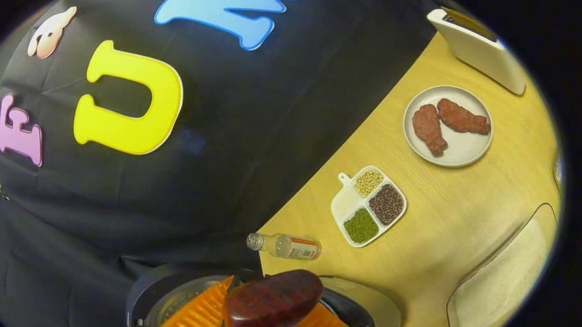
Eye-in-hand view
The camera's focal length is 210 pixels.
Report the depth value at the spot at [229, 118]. 48.4 cm
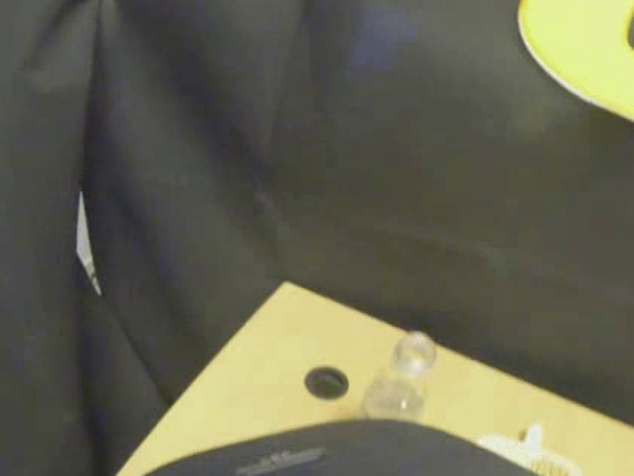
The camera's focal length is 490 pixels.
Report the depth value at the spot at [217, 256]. 80.1 cm
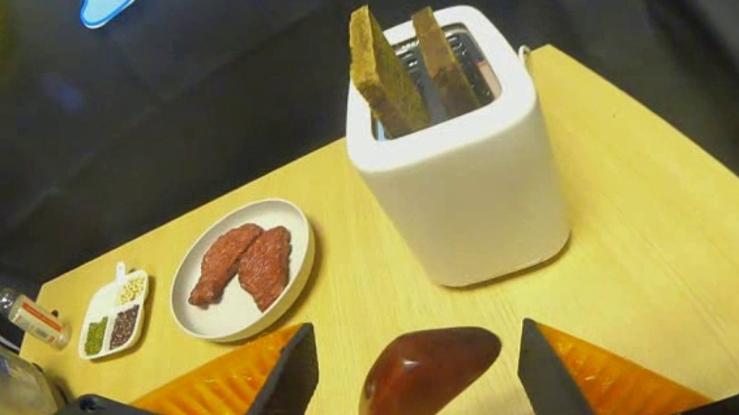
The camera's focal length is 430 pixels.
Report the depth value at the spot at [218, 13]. 51.7 cm
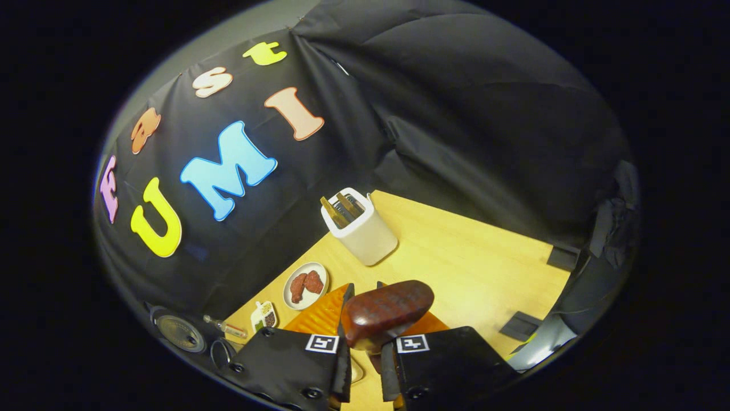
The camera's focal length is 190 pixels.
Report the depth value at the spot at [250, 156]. 60.5 cm
